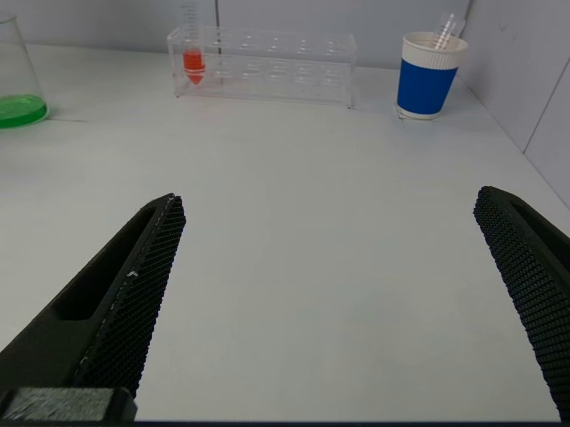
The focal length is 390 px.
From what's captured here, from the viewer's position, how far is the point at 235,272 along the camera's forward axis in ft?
0.928

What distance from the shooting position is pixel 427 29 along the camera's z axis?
0.624m

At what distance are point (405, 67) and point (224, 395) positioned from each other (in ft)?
1.380

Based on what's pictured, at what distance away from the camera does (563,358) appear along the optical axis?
0.079 meters

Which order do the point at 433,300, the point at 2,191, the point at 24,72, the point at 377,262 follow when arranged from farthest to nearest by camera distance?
the point at 24,72 → the point at 2,191 → the point at 377,262 → the point at 433,300

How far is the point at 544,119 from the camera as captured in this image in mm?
407

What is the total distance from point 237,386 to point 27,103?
0.405 m

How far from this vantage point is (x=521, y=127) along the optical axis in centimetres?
45.0

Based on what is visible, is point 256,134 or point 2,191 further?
point 256,134

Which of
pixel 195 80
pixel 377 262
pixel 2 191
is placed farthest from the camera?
pixel 195 80

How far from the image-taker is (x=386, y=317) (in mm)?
255

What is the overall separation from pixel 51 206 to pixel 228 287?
181 mm

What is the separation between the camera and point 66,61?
0.612 m

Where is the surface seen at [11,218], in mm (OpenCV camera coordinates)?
(-222, 4, 321)

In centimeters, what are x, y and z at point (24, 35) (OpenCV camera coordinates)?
(-44.0, -30.2, 67.1)

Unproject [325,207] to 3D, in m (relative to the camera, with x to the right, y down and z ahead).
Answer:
(0.036, -0.006, 0.348)

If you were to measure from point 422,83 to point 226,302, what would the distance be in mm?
361

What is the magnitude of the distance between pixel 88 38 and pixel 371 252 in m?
0.632

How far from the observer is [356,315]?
25.6 cm

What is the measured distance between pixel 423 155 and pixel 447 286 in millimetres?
195

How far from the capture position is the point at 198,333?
0.795 feet

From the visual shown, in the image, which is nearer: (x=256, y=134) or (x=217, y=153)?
(x=217, y=153)

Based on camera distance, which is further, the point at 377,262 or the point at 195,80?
the point at 195,80
